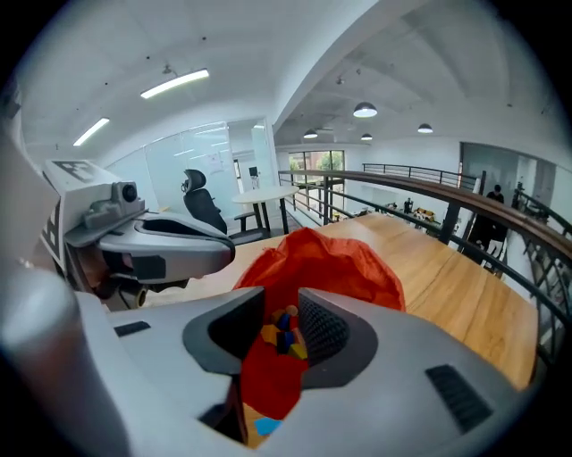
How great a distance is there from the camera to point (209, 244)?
0.102 meters

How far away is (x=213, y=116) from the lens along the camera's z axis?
250.6cm

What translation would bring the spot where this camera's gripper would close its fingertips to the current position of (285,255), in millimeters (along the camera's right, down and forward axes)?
(12, -13, 68)

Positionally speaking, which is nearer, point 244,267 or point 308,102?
point 244,267

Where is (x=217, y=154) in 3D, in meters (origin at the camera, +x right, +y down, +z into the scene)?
(-1.561, -1.708, 2.901)

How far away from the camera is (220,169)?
3.041m

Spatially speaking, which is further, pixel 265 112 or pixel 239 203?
pixel 265 112

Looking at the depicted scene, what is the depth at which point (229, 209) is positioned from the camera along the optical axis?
11.506 feet

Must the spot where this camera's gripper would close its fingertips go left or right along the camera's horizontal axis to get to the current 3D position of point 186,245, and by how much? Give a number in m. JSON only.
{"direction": "left", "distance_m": 0.065}

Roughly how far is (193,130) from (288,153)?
4498mm

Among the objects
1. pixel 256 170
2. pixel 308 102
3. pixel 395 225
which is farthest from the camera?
pixel 256 170

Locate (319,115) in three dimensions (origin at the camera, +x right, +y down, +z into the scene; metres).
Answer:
(1.672, -4.878, 4.949)

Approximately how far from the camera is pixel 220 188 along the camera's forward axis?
126.78 inches

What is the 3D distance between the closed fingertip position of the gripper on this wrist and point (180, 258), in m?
0.076

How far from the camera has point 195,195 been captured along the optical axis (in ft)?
3.371

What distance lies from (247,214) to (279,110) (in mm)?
2376

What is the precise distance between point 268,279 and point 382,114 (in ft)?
24.701

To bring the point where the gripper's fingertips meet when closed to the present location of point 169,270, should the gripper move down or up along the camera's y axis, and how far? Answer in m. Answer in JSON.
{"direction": "up", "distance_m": 0.018}

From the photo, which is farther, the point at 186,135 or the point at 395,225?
the point at 186,135

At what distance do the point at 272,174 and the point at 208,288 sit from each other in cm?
344.6

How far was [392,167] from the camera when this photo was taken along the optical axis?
17.510 feet

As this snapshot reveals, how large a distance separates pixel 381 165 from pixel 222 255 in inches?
333.03

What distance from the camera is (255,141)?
3.609 metres

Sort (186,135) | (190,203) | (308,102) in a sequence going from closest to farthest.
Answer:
(190,203)
(186,135)
(308,102)

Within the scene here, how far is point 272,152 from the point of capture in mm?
3182

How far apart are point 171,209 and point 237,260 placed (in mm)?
3842

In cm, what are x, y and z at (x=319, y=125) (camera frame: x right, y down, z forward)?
(171.3, -454.9, 524.6)
